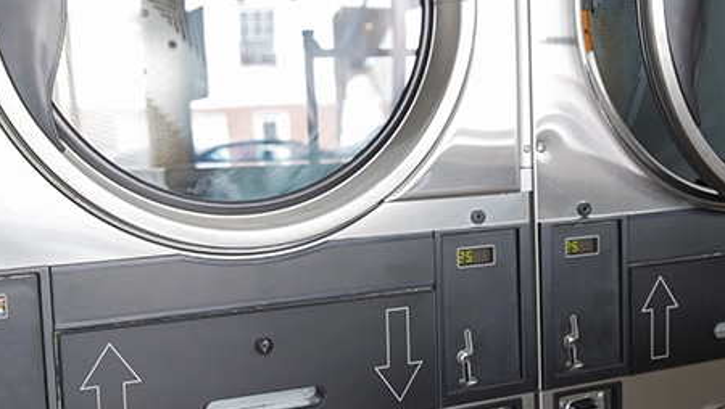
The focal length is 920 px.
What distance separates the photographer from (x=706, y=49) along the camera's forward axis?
1.87 m

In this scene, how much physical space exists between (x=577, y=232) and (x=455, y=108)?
331 millimetres

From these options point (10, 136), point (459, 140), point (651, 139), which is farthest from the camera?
point (651, 139)

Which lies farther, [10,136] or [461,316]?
[461,316]

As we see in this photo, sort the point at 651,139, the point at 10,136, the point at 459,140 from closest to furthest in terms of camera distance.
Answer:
the point at 10,136 < the point at 459,140 < the point at 651,139

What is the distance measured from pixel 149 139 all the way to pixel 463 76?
515 mm

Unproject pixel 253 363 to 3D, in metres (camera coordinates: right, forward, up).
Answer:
(-0.17, 1.44, -0.24)

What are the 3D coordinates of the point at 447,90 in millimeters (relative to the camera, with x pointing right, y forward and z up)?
(140, 1519, 188)

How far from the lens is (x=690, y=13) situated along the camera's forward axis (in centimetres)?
155

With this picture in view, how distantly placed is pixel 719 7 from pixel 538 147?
60 cm

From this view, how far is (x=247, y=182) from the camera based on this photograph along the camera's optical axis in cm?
152

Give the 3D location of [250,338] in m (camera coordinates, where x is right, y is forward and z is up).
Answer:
(-0.17, 1.43, -0.21)

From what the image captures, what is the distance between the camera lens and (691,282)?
68.8 inches

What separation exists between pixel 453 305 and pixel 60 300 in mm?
622

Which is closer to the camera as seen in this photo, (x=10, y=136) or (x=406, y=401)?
(x=10, y=136)

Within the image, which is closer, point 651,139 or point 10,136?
point 10,136

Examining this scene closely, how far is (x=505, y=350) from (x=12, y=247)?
0.81 metres

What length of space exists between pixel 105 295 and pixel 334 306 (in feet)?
1.14

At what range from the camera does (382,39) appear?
62.8 inches

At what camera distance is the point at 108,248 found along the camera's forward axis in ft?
4.42

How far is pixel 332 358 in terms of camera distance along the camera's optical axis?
4.86ft

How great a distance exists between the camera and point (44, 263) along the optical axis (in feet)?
4.32

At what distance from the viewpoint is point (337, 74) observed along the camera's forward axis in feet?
5.15
